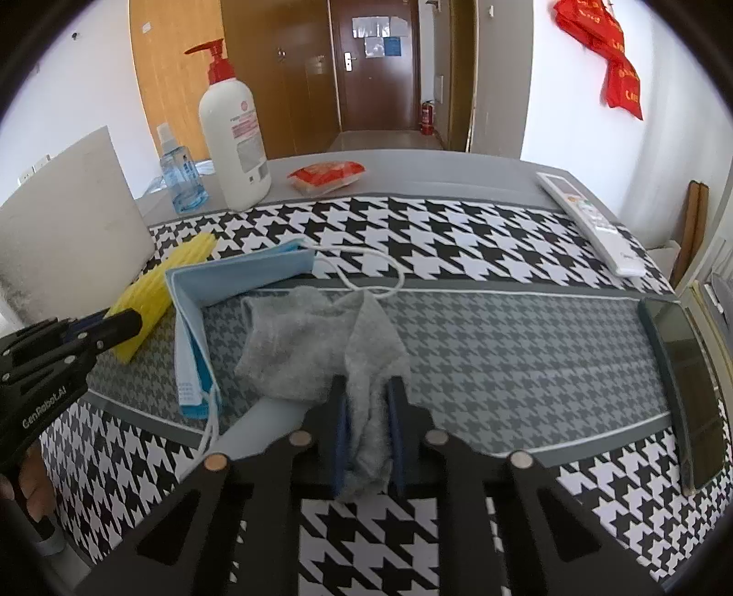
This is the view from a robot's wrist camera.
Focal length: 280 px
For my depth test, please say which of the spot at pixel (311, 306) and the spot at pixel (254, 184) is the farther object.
The spot at pixel (254, 184).

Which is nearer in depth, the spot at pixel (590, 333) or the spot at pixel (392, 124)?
The spot at pixel (590, 333).

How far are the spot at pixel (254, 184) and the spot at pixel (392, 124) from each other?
360.4 centimeters.

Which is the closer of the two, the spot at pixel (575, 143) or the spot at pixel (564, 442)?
The spot at pixel (564, 442).

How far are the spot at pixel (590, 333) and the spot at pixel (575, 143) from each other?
127.9 centimeters.

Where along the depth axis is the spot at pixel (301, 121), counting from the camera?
177.6 centimeters.

